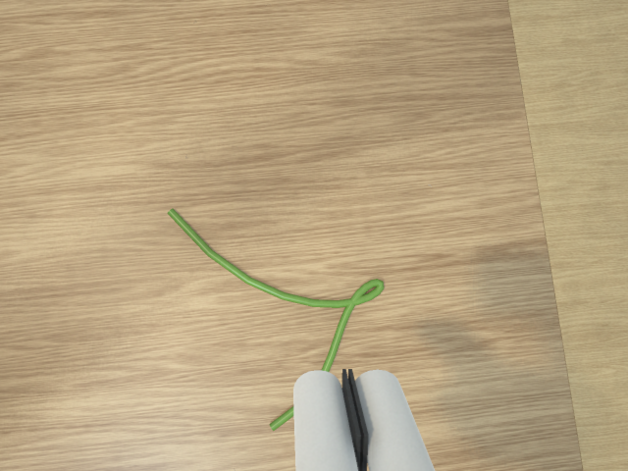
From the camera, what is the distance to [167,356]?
0.35 m

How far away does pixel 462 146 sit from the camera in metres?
0.39

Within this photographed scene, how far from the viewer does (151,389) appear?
0.35 metres

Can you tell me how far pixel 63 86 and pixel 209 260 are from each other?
0.18m

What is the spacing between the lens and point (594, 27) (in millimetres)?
1308

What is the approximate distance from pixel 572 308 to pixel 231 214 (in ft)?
3.67

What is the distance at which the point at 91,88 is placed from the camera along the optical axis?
37.0 cm

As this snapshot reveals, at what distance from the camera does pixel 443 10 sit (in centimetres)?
40.4

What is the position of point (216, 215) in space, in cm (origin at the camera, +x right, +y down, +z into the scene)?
(-7.7, -1.6, 36.8)

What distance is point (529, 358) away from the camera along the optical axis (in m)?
0.38

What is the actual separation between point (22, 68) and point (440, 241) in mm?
360

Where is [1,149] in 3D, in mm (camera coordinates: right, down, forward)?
(-245, -67, 358)

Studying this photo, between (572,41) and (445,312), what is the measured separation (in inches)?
48.19

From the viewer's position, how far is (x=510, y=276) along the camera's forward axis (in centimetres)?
38.4

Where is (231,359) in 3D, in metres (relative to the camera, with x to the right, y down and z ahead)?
(-0.063, 0.094, 0.358)

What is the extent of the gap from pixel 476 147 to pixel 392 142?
0.07 meters

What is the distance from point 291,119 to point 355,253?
119mm

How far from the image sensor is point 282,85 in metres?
0.38
